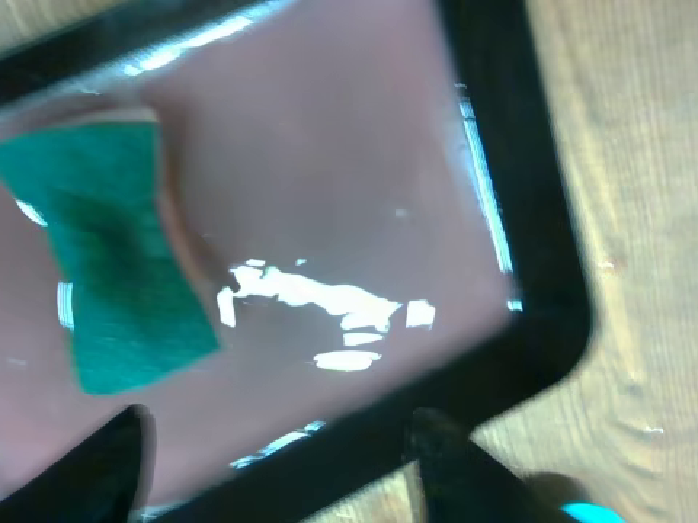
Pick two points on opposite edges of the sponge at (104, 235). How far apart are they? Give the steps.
Real span ≈ 8.7 cm
Edge pixels: (68, 126), (153, 381)
Span in pixels = sqrt((153 - 68)^2 + (381 - 126)^2) = 269 px
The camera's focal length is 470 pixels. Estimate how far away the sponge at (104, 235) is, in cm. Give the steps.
Depth = focal length * real span / span in pixels = 470 * 8.7 / 269 = 15.2 cm
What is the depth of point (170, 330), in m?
0.161
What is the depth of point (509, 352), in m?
0.211
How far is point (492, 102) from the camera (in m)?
0.182
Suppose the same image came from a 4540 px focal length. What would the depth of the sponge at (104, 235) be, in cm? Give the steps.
Depth = focal length * real span / span in pixels = 4540 * 8.7 / 269 = 146.8 cm
